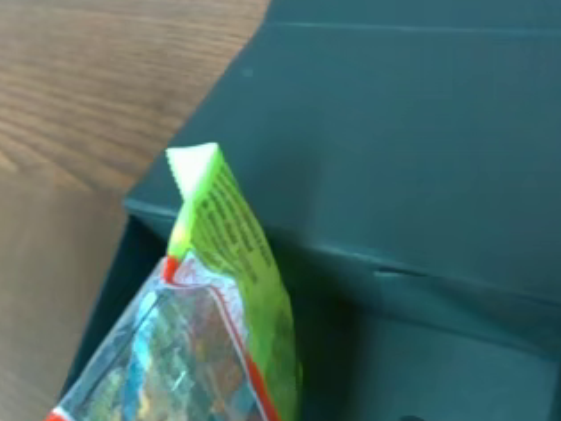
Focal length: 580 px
| point (57, 288) vs point (513, 407) nearer camera | point (513, 407) |
| camera range to point (193, 100) | 386mm |
| est. distance point (8, 280) to point (396, 166) | 261mm |
